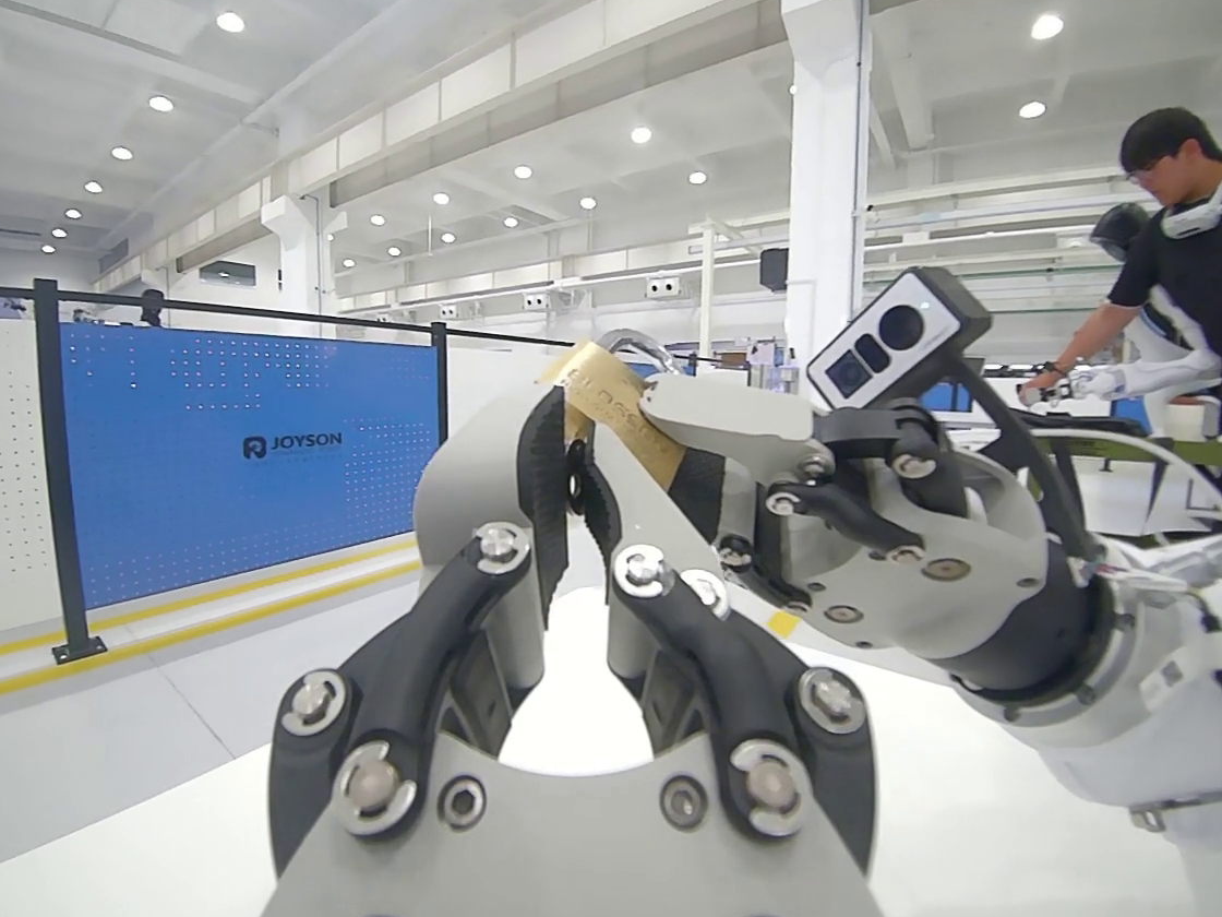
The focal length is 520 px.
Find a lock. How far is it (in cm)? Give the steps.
Location: (614, 405)
Edge pixels: (552, 376), (670, 437)
Size in pixels = √((670 − 552)² + (437 − 376)²) = 133 px
Real size ≈ 3.9 cm
Depth = focal length × real size / size in pixels = 520 × 3.9 / 133 = 15.2 cm
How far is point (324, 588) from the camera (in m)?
2.113
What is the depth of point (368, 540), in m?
2.381
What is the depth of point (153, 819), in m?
0.322
